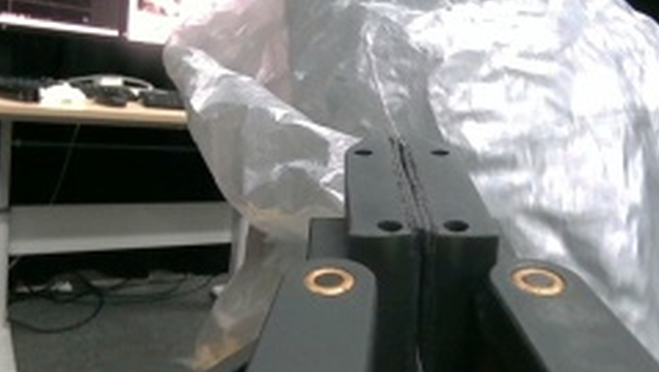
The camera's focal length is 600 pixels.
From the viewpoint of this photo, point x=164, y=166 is 2.0 m away.
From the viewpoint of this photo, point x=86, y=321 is 1.9 m away.
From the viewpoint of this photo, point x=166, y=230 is 1.9 m away.
